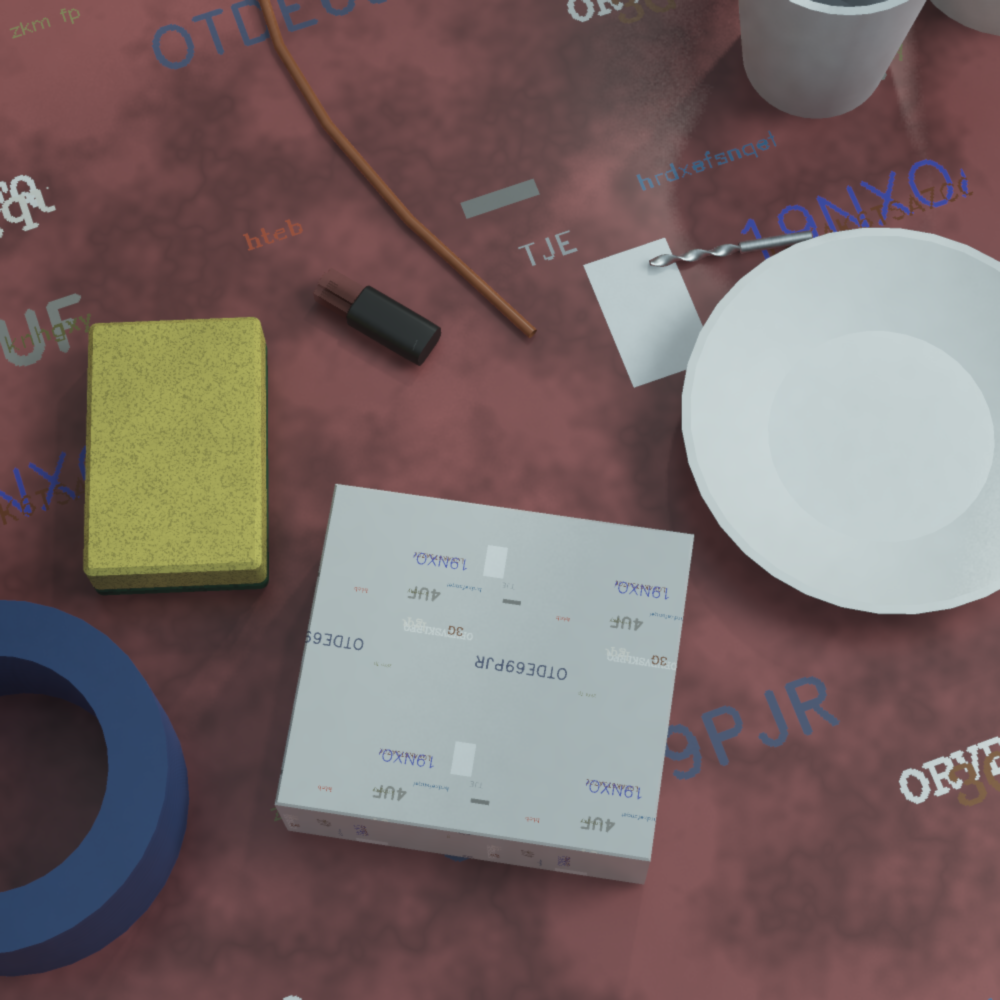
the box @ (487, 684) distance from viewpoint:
739 mm
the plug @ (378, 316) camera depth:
816 mm
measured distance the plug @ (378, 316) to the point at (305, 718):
157 mm
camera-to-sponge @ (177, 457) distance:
785 mm
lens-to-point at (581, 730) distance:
734 mm
